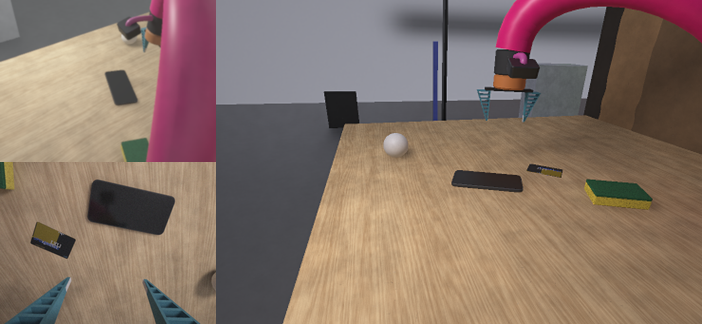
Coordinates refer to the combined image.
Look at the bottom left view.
For this image, determine the depth of the phone at [129, 207]. (Unit: metres)
0.224 m

Could you estimate how far pixel [99, 226] is from the camera (metres)?
0.244 m

is the card at [52, 240] further away than 0.4 m from cam
no

What's the camera's distance to pixel [115, 170] (metres)?
0.209 m

Judging from the image, how far is pixel [115, 170] from the card at [52, 240] (metres)?
0.188 m

Relative to the camera, is pixel [73, 294] nearer than pixel [136, 222]?
no

Is pixel [64, 267] farther from the camera than pixel [202, 163]?
yes

